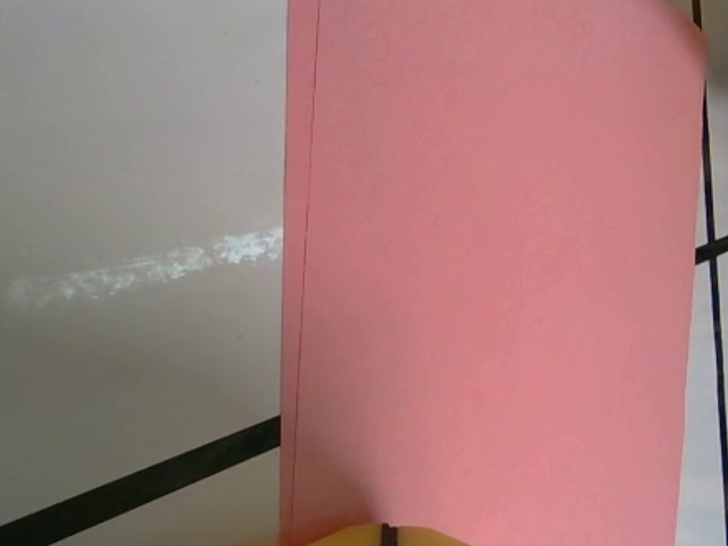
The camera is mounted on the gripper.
depth to point (454, 391): 0.104 meters
depth of point (335, 212): 0.090 meters
lens-to-point (402, 32) distance: 0.096 meters
